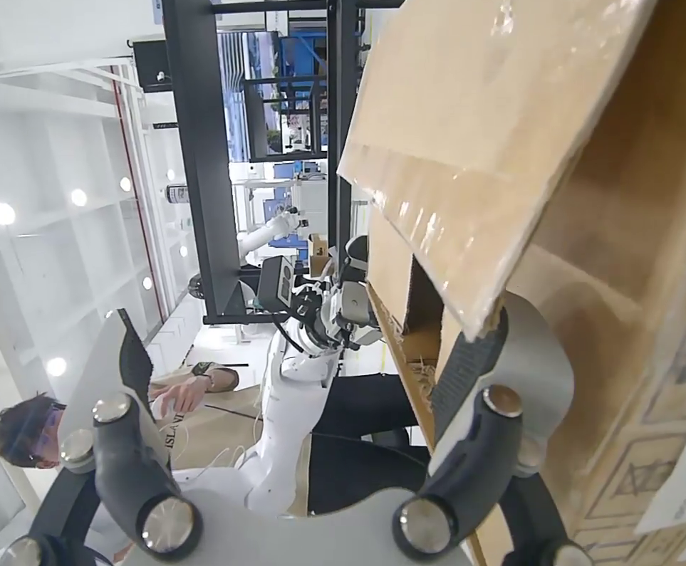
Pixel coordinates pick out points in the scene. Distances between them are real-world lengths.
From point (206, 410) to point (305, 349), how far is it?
1.876 feet

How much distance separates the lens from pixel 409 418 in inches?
36.35

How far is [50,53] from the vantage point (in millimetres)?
3046

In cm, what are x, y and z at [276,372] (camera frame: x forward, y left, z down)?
(56.5, 11.3, 15.2)

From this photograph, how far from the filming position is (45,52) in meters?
3.03

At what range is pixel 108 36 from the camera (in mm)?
3047

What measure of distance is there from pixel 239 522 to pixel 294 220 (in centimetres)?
175.8

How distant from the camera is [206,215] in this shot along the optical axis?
2.471ft

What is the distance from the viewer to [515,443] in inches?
2.67

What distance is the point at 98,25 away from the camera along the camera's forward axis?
2.98 m

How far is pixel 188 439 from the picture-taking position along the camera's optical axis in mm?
858

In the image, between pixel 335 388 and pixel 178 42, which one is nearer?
pixel 178 42

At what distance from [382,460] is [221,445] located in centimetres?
40.0

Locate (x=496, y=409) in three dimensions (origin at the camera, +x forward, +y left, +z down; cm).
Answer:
(7.0, -3.0, 2.5)

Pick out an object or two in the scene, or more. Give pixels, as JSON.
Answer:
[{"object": "box", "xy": [650, 221]}]

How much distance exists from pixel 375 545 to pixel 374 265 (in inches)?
12.27

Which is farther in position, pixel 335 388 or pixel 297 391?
pixel 335 388
